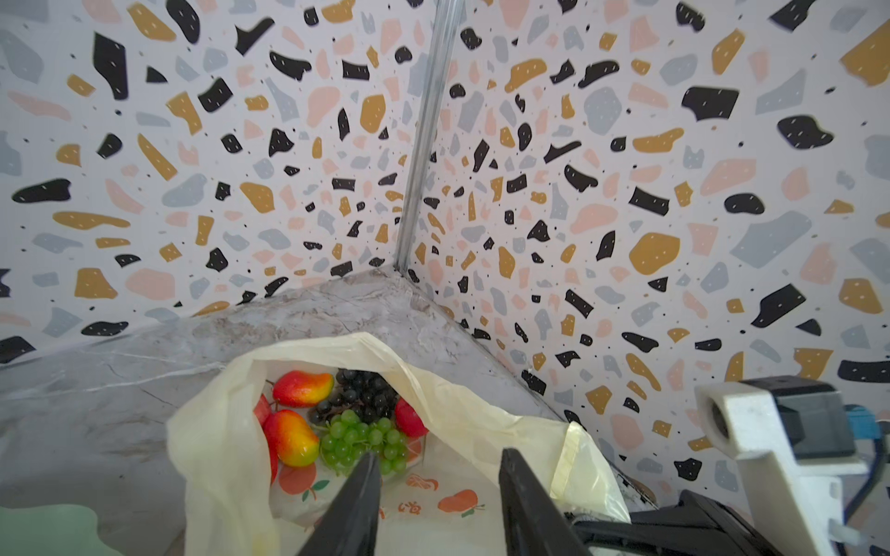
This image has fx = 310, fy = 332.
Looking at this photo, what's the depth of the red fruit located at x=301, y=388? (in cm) 45.1 centimeters
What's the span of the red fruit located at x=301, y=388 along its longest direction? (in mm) 81 millimeters
